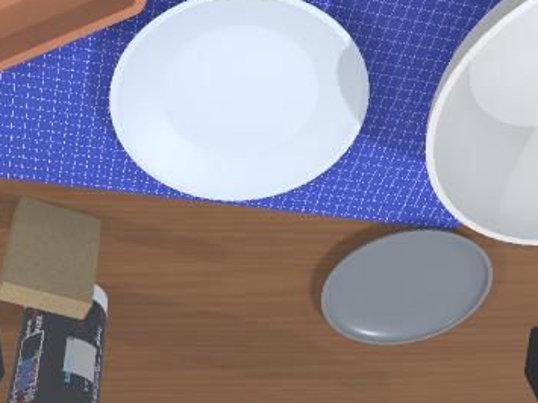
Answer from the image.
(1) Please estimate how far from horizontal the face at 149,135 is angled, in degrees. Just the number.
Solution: 26
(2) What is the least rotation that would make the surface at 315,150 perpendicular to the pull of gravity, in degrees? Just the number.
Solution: 26
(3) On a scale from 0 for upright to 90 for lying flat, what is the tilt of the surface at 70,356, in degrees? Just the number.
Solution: 0
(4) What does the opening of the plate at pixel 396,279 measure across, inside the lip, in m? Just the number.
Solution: 0.13
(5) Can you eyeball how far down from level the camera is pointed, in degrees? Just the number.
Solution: 46
